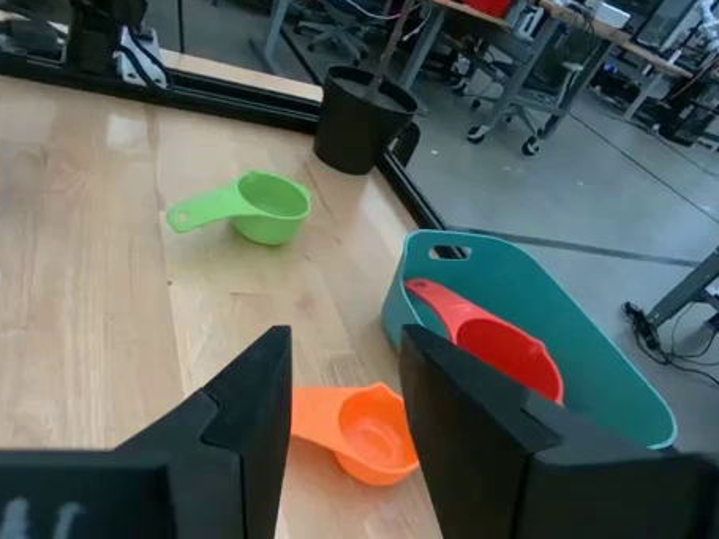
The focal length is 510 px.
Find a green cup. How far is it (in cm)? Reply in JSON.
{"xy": [263, 222], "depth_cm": 44.0}
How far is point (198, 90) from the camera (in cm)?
62.4
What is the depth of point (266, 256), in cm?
45.5
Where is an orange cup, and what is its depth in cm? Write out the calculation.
Pixel: (350, 419)
Edge pixels: (351, 388), (356, 477)
Size in pixels = √((356 − 351)² + (477 − 388)²) = 89 px
Actual size ≈ 5.4 cm
Distance from the camera = focal length × actual size ÷ size in pixels = 510 × 5.4 ÷ 89 = 30.9 cm
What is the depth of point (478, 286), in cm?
47.7
